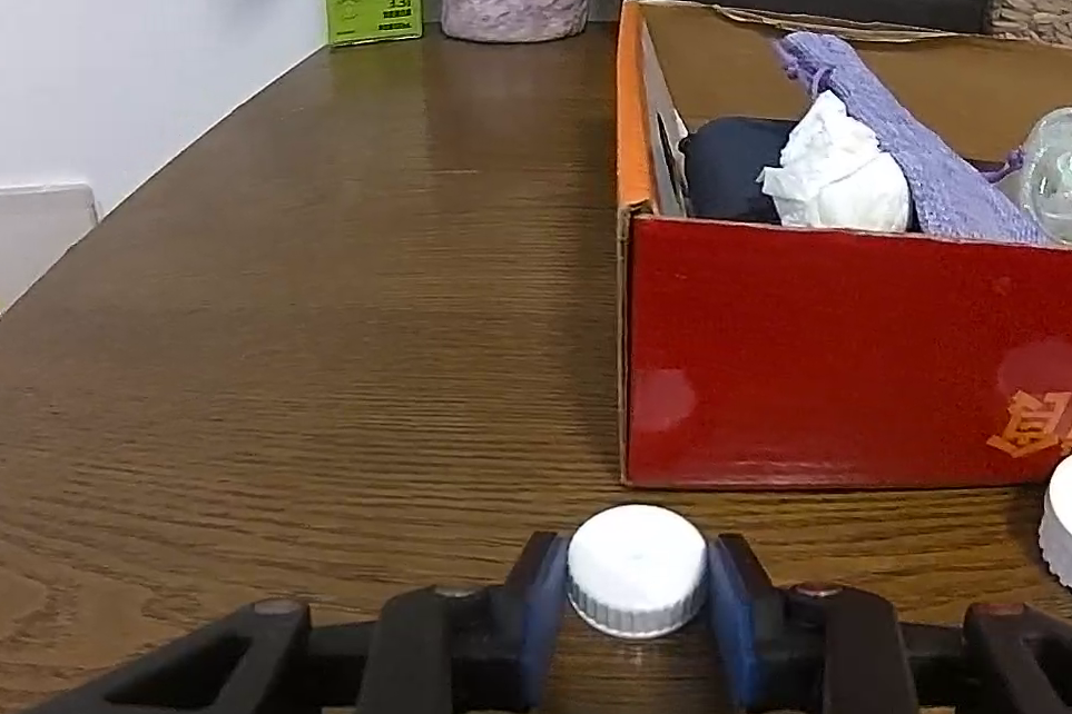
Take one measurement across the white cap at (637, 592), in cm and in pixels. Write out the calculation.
Actual size ≈ 2.7 cm
Edges: (637, 505), (637, 641)
Size in the image = 641 - 505 = 136 px
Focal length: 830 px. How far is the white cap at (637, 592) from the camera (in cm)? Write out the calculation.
Depth = focal length * actual size / size in the image = 830 * 2.7 / 136 = 16.5 cm
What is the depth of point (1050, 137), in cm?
27.2
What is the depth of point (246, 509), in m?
0.19
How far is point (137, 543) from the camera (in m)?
0.17
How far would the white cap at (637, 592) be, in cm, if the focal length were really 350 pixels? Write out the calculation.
Depth = focal length * actual size / size in the image = 350 * 2.7 / 136 = 6.9 cm
